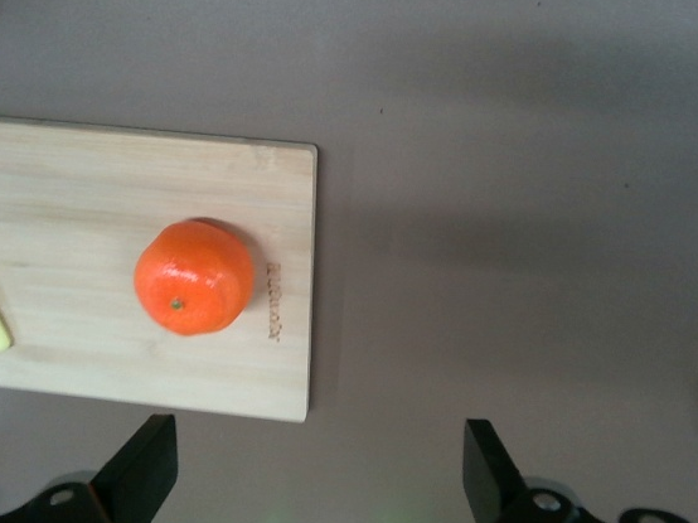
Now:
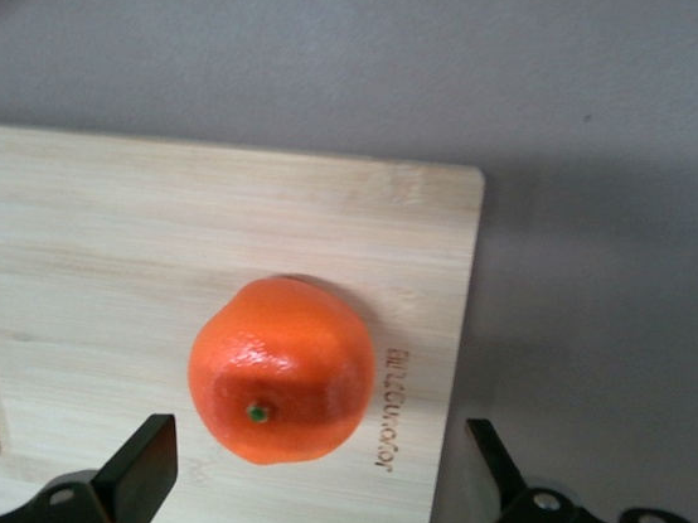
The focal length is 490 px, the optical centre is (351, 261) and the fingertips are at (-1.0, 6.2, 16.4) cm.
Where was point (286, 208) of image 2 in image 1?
[190, 175]
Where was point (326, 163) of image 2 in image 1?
[212, 145]
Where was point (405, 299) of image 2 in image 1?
[273, 231]
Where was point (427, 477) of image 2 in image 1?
[303, 343]
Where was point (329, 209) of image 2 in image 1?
[217, 175]
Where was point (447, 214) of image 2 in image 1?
[293, 177]
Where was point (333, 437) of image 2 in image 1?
[225, 318]
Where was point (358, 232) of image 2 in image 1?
[238, 189]
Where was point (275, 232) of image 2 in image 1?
[184, 190]
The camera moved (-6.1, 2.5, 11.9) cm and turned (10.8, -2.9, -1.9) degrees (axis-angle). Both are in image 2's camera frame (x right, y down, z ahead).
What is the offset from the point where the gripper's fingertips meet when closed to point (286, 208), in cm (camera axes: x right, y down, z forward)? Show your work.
In image 1: (190, 175)
Lens distortion: small
Corrected for the turn = (190, 175) rotated by (-10.8, 2.9, 1.9) degrees = (221, 264)
Shift in x = 221 - 286 = -65 px
Pixels from centre = 221 - 351 = -130 px
Depth = (focal length * move right - pixels from centre * move ahead) / shift = (490 * (-6.1) - (-130) * 11.9) / (-65) = (-2989 - (-1547)) / (-65) = -1442 / (-65) = 22.2 cm
Right of the camera = (x - centre x) * depth / focal length = (286 - 351) * 22.2 / 490 = -2.9 cm
Down from the camera = (y - centre y) * depth / focal length = (208 - 261) * 22.2 / 490 = -2.4 cm
Offset = (right, down, depth) - fingertips = (-2.9, -2.4, 22.2) - (-1.0, 6.2, 16.4) = (-1.9, -8.6, 5.8) cm
Would the fingertips close on that exact spot? no
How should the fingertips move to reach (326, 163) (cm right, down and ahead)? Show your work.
In image 1: (212, 145)
Lens distortion: small
Corrected for the turn = (212, 145) rotated by (-10.8, 2.9, 1.9) degrees = (244, 236)
Shift in x = 244 - 326 = -82 px
Pixels from centre = 244 - 351 = -107 px
Depth = (focal length * move right - pixels from centre * move ahead) / shift = (490 * (-6.1) - (-107) * 11.9) / (-82) = (-2989 - (-1273.3)) / (-82) = -1715.7 / (-82) = 20.9 cm
Right of the camera = (x - centre x) * depth / focal length = (326 - 351) * 20.9 / 490 = -1.1 cm
Down from the camera = (y - centre y) * depth / focal length = (163 - 261) * 20.9 / 490 = -4.2 cm
Offset = (right, down, depth) - fingertips = (-1.1, -4.2, 20.9) - (-1.0, 6.2, 16.4) = (-0.1, -10.4, 4.5) cm
Would the fingertips close on that exact spot? no
